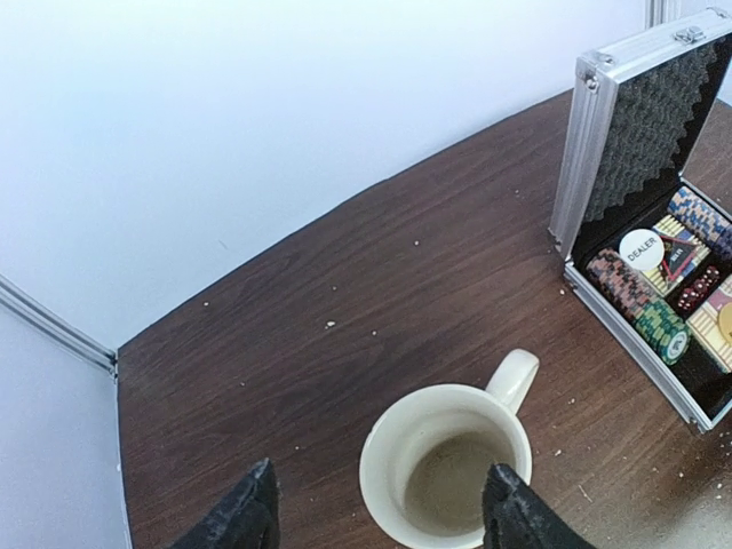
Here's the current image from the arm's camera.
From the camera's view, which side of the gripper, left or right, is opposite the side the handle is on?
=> Left
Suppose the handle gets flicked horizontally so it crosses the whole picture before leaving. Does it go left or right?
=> Left
